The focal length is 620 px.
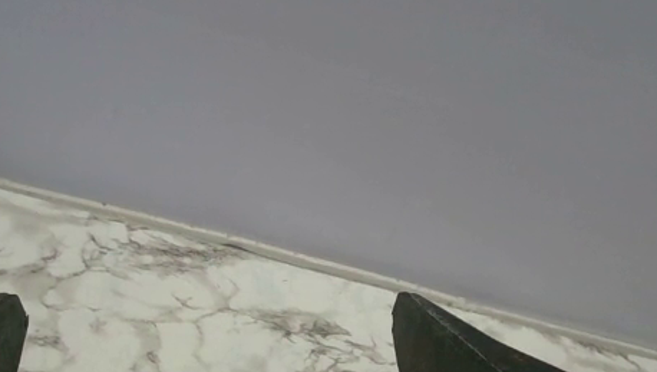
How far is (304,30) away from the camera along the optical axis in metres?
0.522

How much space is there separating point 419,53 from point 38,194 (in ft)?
1.332

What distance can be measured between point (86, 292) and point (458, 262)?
0.381 metres

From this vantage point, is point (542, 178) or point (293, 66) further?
point (542, 178)

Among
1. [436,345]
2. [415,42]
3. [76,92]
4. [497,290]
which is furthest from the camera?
[497,290]

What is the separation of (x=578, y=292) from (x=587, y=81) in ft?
0.832

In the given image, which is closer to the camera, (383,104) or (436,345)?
(436,345)

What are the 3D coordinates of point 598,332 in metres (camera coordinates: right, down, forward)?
(0.294, 0.162, 0.718)

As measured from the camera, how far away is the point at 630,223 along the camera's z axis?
0.625 m

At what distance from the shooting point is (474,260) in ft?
2.192

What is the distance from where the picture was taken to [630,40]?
507 millimetres

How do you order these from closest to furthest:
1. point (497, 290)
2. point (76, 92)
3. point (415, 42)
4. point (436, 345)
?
point (436, 345)
point (415, 42)
point (76, 92)
point (497, 290)

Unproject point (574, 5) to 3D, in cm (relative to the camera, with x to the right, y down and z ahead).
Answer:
(17.7, -13.1, 49.2)

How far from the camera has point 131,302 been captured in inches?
22.04

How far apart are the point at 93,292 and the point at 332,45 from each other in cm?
31.1

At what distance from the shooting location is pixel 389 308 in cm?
64.5

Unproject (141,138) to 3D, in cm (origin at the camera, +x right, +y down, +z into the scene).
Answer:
(-18.9, -4.8, 60.9)

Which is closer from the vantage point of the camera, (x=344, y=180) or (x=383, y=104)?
(x=383, y=104)

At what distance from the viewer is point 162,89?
570 mm

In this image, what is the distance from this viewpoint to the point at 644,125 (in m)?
0.556

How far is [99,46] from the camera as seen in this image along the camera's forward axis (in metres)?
0.544

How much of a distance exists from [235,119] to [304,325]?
8.22 inches

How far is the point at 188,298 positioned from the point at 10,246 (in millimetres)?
182
